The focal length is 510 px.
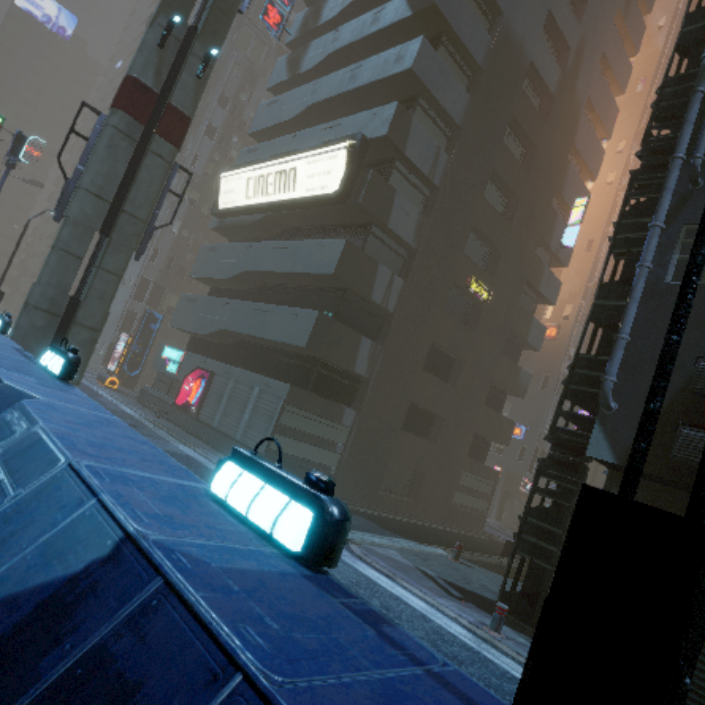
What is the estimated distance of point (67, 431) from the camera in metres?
4.06

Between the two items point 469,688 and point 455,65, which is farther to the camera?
point 455,65

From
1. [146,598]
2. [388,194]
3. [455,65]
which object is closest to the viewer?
[146,598]

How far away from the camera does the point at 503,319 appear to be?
28.1 m

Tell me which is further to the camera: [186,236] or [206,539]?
[186,236]

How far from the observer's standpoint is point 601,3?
30.2m

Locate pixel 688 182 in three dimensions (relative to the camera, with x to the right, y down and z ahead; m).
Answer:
(7.14, -3.63, 11.61)

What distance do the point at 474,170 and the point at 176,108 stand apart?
14456 millimetres

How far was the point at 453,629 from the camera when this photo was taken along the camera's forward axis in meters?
9.79

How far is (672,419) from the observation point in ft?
33.6

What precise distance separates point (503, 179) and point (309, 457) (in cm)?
1691

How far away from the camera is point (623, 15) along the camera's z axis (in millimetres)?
32188

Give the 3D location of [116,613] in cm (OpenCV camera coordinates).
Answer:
(-100, 111, 205)

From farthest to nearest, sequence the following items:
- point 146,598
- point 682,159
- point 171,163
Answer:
point 171,163 > point 682,159 > point 146,598

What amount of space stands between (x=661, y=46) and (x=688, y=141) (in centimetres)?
4463

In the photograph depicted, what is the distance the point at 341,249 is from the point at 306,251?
2.12 meters

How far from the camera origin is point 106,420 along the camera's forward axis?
5.34 metres

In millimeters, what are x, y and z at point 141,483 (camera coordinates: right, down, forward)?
(-1466, 912, 3389)

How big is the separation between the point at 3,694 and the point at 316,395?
17.8 meters

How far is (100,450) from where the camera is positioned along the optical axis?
3.87m

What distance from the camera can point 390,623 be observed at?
8.72 ft

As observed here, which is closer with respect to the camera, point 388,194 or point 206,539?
point 206,539

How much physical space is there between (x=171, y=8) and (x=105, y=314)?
9.28m
